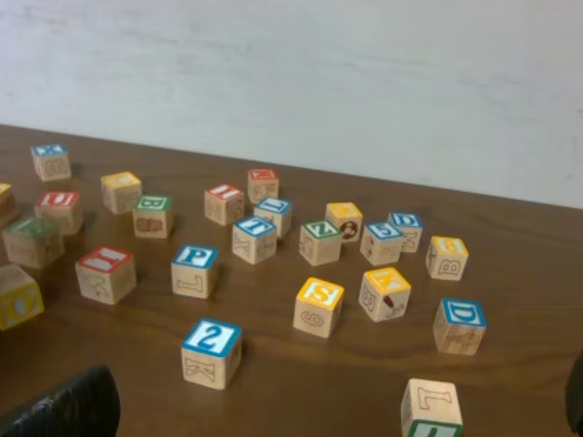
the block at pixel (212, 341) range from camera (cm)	28.3
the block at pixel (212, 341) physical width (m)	0.039
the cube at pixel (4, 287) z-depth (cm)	29.9
